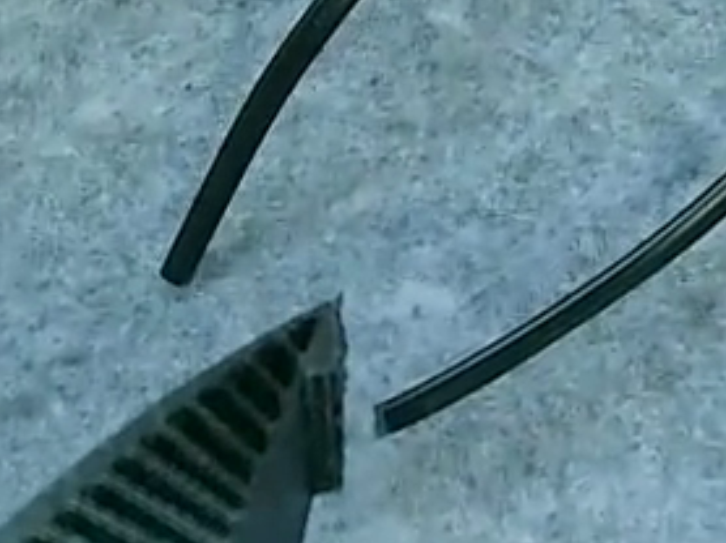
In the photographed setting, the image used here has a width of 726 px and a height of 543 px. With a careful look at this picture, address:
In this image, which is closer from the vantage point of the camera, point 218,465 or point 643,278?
point 218,465

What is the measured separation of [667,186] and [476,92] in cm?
3.6

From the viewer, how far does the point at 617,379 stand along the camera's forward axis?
0.190m

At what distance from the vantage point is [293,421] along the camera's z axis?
0.118 metres

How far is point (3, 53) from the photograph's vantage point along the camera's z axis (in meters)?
0.222

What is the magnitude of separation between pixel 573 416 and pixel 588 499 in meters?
0.013

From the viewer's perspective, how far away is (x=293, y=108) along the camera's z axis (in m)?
0.208

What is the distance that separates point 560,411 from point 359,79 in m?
0.067

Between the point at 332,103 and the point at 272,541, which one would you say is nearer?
the point at 272,541

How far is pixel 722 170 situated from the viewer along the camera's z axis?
0.190m

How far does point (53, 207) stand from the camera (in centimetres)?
21.5

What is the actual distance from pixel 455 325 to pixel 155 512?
10.3 centimetres

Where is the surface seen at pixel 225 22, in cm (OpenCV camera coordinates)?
(-2.5, -4.5, 21.3)

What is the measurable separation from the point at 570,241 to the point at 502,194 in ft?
0.046

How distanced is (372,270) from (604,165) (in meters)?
0.043

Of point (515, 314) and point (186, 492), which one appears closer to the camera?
point (186, 492)

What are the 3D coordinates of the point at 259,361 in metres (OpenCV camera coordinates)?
(-0.010, 0.009, 0.122)

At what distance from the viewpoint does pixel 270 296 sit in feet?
0.673

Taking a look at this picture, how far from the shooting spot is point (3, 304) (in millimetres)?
215

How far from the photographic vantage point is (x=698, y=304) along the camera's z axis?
0.189 meters

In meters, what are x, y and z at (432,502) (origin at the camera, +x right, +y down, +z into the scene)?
(0.011, 0.037, 0.195)
